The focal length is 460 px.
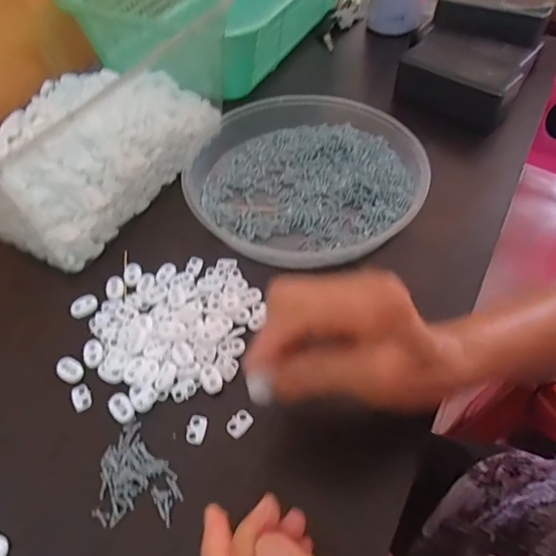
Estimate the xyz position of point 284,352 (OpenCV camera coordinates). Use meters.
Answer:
(0.003, 0.038, 0.236)

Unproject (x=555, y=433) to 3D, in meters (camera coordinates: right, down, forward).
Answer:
(0.415, 0.233, 0.696)

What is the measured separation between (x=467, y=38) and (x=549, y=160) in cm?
56.8

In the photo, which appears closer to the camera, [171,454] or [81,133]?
[171,454]

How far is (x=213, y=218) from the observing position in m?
0.45

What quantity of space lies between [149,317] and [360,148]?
11.26 inches

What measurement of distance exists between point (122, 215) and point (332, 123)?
25.8 cm

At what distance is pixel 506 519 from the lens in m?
0.36

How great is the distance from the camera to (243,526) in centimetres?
23.4

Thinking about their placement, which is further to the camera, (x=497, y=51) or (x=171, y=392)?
(x=497, y=51)

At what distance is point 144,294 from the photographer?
0.39 metres

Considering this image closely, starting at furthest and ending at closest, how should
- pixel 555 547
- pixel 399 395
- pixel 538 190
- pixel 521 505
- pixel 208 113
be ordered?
1. pixel 538 190
2. pixel 208 113
3. pixel 521 505
4. pixel 555 547
5. pixel 399 395

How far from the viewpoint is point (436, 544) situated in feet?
1.38

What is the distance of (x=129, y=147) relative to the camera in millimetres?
436

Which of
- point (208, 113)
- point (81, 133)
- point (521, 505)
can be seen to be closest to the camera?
point (521, 505)

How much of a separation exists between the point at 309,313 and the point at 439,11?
1.747 ft

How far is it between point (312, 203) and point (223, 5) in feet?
0.68

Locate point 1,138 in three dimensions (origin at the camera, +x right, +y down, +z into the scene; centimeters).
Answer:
(-32.5, -16.3, 52.8)

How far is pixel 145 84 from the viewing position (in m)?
0.51

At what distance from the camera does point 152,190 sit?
0.46 metres

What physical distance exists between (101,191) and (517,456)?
0.50m

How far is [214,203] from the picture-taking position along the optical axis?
459 millimetres

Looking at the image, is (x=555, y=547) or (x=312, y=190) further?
(x=312, y=190)
